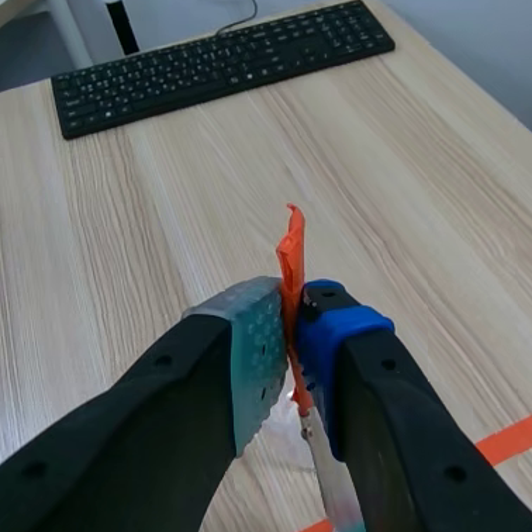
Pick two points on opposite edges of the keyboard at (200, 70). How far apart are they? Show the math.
Actual size: about 42.3 cm
Opposite edges: (56, 109), (379, 23)
Apparent size = sqrt((379 - 56)^2 + (109 - 23)^2) = 334 px
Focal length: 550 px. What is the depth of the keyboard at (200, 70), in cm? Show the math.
Distance from the camera = focal length * actual size / apparent size = 550 * 42.3 / 334 = 69.7 cm
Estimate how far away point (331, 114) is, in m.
0.644
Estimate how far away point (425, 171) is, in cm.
57.9
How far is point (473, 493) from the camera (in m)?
0.063
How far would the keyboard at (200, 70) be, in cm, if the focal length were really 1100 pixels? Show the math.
Distance from the camera = focal length * actual size / apparent size = 1100 * 42.3 / 334 = 139.3 cm
